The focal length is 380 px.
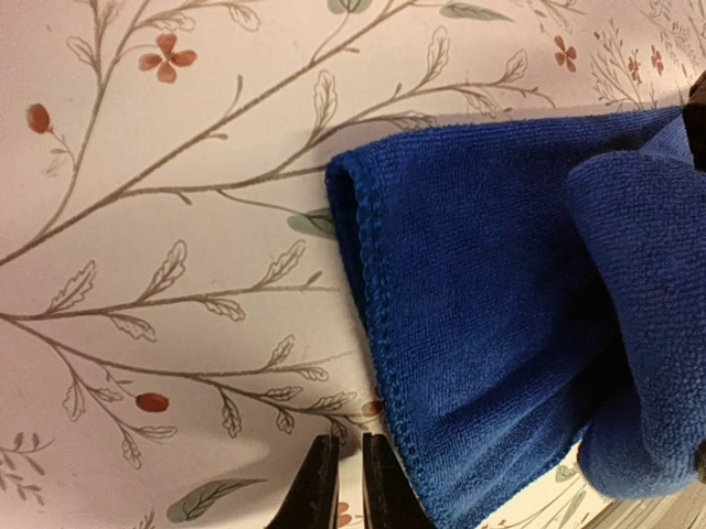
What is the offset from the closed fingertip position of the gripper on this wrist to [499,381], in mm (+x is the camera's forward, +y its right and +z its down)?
(13, 46, -14)

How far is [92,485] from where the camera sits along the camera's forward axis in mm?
73

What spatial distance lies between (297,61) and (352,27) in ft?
0.06

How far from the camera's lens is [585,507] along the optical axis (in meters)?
0.16

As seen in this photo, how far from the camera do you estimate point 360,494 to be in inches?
3.97

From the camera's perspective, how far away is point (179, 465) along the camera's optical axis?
8.1cm

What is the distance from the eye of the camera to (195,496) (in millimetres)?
83

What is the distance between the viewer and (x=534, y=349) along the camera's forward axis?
111mm

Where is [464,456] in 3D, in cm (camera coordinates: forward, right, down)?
(10.3, 3.6, 6.2)

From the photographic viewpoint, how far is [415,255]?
0.292 ft

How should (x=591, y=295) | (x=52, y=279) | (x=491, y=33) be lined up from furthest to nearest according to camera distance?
(x=591, y=295) > (x=491, y=33) > (x=52, y=279)

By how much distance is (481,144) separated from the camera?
0.301ft

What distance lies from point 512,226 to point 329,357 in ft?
0.20

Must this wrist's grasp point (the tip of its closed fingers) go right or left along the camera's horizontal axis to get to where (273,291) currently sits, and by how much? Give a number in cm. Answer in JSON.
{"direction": "left", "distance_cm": 1.8}

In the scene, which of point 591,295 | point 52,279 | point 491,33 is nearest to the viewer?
point 52,279

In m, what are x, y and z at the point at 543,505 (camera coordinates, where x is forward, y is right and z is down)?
(0.141, 0.095, 0.121)

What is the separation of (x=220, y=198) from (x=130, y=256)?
2.4 centimetres

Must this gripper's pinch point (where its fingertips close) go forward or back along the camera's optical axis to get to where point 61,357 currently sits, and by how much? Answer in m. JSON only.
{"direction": "back", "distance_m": 0.025}

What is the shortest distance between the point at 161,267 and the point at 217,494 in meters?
0.06

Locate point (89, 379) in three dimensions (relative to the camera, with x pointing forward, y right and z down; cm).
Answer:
(7.1, -6.1, 2.8)

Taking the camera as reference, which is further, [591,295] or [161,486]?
[591,295]

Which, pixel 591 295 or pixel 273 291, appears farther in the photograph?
pixel 591 295

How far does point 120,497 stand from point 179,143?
94 millimetres

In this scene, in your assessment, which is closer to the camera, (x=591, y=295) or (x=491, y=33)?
(x=491, y=33)

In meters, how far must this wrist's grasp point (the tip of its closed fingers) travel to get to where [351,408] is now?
0.01

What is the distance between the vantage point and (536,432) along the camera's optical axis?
11.6cm

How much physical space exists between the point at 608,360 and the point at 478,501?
78mm
